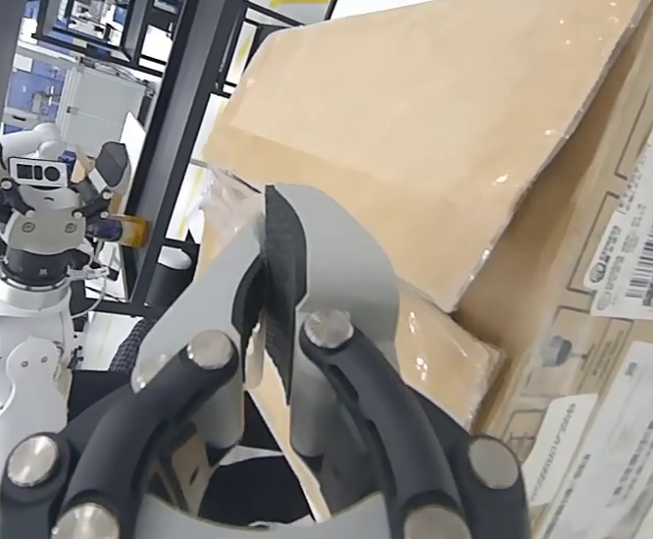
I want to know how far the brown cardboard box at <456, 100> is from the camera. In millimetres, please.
186 millimeters.
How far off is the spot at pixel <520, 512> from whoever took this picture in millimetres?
72 millimeters.
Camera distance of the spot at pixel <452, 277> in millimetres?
165 millimeters.
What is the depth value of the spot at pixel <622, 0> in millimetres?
135 millimeters.
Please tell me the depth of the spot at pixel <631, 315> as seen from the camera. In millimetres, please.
185 millimeters.
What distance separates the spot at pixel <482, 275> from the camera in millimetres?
174 millimeters.
